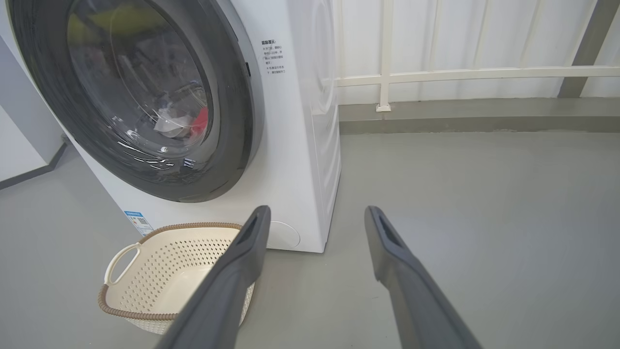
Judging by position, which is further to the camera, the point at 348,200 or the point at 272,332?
the point at 348,200

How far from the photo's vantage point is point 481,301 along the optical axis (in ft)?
1.432

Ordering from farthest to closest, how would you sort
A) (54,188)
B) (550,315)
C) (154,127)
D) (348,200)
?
(54,188) > (348,200) > (154,127) > (550,315)

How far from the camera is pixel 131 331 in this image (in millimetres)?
482

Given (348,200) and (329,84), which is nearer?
(329,84)

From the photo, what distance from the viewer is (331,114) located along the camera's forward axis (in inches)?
23.31

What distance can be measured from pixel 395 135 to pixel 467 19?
0.500m

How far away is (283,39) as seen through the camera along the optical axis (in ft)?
1.032

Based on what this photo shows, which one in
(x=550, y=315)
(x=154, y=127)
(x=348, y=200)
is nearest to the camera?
(x=550, y=315)

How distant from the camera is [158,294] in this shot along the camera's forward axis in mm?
544

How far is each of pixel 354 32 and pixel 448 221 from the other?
31.09 inches

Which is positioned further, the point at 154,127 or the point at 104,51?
the point at 154,127

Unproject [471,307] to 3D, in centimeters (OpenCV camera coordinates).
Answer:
(30.1, 25.1, 43.1)

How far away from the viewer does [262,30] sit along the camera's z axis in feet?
1.028

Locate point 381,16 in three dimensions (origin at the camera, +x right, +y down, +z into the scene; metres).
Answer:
(0.276, -0.600, 0.897)

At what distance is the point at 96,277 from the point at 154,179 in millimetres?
396

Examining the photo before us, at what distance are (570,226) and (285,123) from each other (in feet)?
2.315

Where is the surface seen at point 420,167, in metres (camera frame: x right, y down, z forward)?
(0.380, -0.017, 0.811)

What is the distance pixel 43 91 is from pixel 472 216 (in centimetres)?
97.7

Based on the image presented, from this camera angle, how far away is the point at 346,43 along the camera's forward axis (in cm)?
97.6

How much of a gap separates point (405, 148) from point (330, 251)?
0.554m

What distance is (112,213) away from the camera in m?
0.854

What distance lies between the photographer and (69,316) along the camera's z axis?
0.524 m
